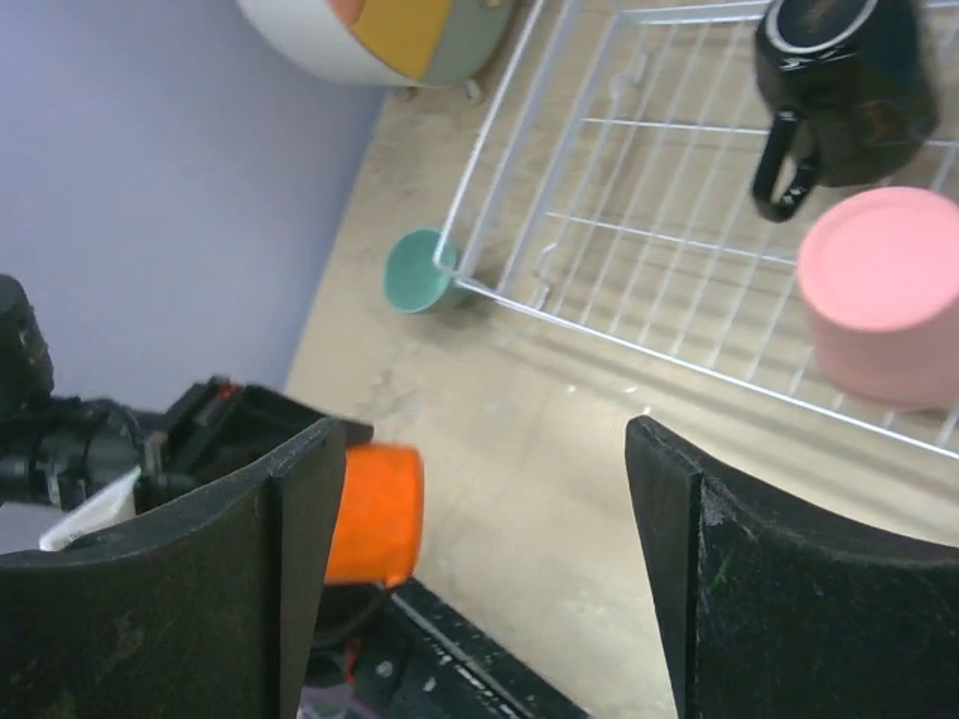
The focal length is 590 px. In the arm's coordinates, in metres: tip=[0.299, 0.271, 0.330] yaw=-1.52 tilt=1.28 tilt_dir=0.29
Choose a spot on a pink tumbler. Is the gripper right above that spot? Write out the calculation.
Pink tumbler: pixel (884, 292)
Where the gripper would land: (786, 501)
Offset right in the image ≈ 0.084 m
Offset up in the image ≈ 0.066 m
Image right, in the arm's axes = (cos(yaw), sin(yaw)) = (cos(-1.52), sin(-1.52)) = (0.051, -0.999)
Image up, in the arm's axes = (-sin(yaw), cos(yaw)) = (0.999, 0.051)
Move = offset right × image right + offset up × image up = 0.084 × (0.051, -0.999) + 0.066 × (0.999, 0.051) = (0.070, -0.081) m
New position = tip + move = (0.299, 0.271) + (0.070, -0.081) = (0.369, 0.190) m
Distance to move = √(0.070² + (-0.081)²) = 0.107 m
Lined up (within 0.02 m)? 0.107 ≥ 0.02, so no
